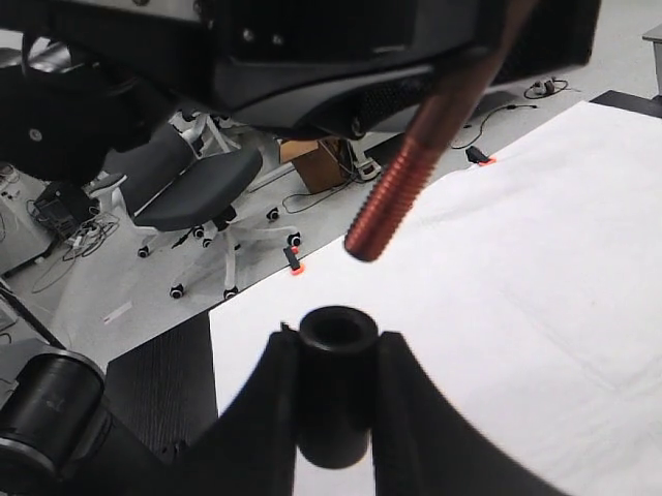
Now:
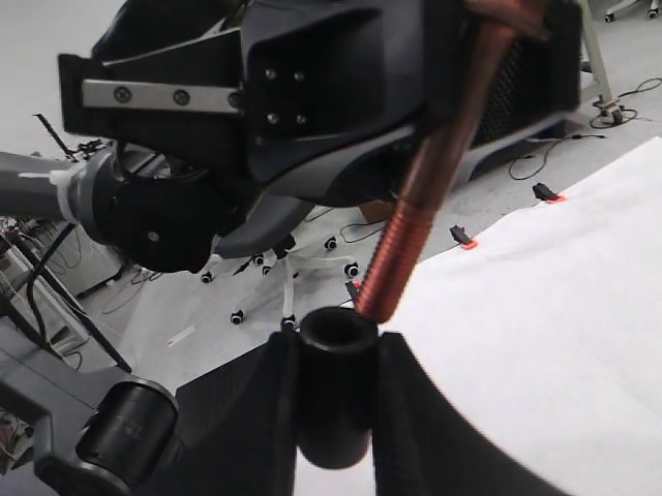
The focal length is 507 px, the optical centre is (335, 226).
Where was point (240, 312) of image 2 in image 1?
[180, 286]
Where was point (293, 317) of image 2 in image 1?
[235, 289]
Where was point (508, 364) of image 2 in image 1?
[440, 320]
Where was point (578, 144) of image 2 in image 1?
[512, 114]
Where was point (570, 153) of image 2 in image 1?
[504, 123]
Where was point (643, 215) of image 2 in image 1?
[568, 175]
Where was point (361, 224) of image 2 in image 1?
[304, 194]
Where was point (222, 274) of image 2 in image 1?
[160, 248]
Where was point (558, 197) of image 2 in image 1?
[489, 160]
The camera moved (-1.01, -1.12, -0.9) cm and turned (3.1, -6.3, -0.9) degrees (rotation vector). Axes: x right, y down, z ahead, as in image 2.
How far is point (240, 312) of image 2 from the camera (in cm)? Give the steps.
Match in image 1: (180, 286)
Lens distortion: small
Corrected for the turn = (180, 286) rotated by (-3.1, 6.3, 0.9) degrees = (237, 310)
Disparity in x = 237 - 240 = -3 px, too small to triangulate
Depth: about 248.0 cm
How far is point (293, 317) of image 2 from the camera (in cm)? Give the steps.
Match in image 1: (235, 289)
Lens distortion: small
Corrected for the turn = (235, 289) rotated by (-3.1, 6.3, 0.9) degrees = (290, 315)
Disparity in x = 290 - 293 = -3 px, too small to triangulate
Depth: about 219.1 cm
